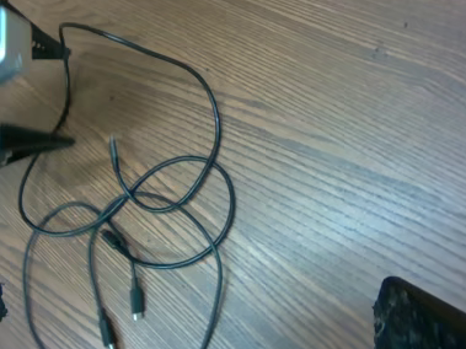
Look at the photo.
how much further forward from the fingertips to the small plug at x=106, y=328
22.2 centimeters.
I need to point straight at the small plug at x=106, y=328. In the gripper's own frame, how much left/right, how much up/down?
Left: 8.1 centimeters and down: 26.6 centimeters.
